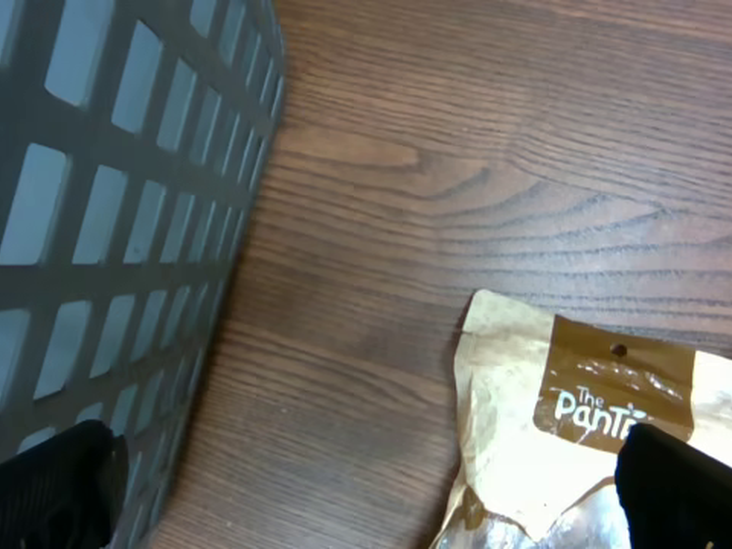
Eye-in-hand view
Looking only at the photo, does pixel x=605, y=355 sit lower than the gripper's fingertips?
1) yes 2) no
2) no
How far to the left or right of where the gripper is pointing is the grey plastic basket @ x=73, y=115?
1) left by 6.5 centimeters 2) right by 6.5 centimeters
1) left by 6.5 centimeters
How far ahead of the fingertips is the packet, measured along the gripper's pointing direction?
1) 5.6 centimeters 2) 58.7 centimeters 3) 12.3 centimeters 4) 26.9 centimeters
3) 12.3 centimeters
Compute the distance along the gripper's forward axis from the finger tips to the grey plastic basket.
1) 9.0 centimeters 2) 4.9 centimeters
2) 4.9 centimeters
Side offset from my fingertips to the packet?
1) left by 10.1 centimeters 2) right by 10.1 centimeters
2) right by 10.1 centimeters
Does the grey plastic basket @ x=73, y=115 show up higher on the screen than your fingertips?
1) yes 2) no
1) yes
